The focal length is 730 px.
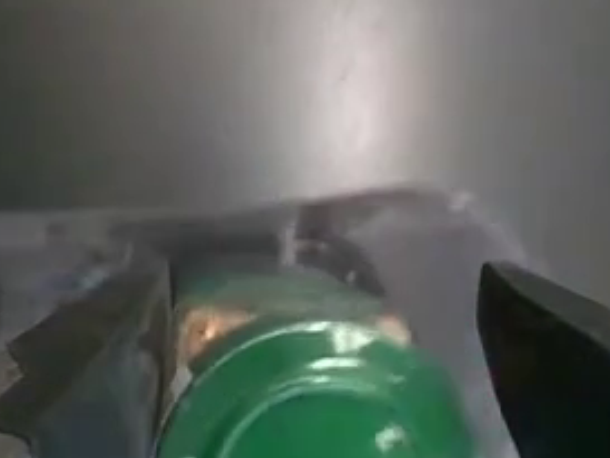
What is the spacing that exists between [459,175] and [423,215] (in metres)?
0.02

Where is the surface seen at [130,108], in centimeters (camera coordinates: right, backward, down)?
(-5.2, -20.9, -3.6)

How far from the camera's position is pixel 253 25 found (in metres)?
0.22

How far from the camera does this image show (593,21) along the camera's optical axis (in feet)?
0.76

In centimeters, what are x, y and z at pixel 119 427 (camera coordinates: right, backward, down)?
(-2.1, -8.2, 2.2)

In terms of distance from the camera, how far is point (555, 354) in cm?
8.7

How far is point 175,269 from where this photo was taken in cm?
20.9

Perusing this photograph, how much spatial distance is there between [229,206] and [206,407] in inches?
4.77

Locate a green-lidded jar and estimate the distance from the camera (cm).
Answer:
(307, 450), 9.6 cm

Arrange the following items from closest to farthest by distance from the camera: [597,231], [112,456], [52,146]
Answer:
[112,456] < [52,146] < [597,231]

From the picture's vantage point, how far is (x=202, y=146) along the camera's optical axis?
212 millimetres

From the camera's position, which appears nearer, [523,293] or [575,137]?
[523,293]

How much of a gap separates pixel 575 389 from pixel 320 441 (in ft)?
0.10

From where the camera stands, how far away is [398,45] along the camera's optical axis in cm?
22.2

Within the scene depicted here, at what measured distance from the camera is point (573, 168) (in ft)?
0.75

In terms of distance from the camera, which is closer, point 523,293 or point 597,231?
point 523,293

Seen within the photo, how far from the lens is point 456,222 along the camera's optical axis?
0.22 meters
